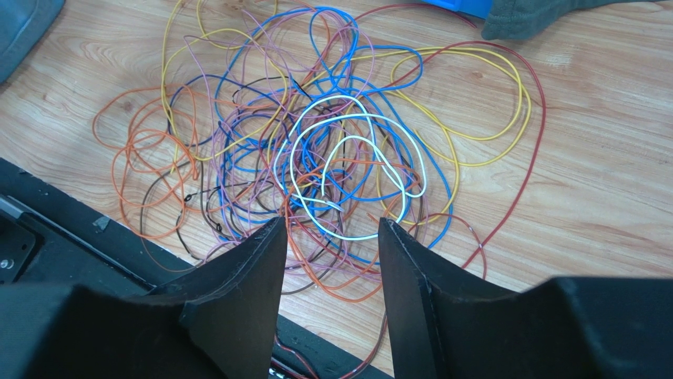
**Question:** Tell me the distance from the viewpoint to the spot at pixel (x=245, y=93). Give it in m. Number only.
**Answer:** 0.350

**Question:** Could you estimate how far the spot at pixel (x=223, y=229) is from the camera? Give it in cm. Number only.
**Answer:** 31.4

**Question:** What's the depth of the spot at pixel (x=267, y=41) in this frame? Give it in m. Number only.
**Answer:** 0.363

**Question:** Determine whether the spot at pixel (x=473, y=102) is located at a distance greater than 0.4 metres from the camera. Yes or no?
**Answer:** no

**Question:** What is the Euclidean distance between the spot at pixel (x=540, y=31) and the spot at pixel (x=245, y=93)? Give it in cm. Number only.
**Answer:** 28.1

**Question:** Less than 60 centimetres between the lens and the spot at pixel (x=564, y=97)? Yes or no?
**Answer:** yes

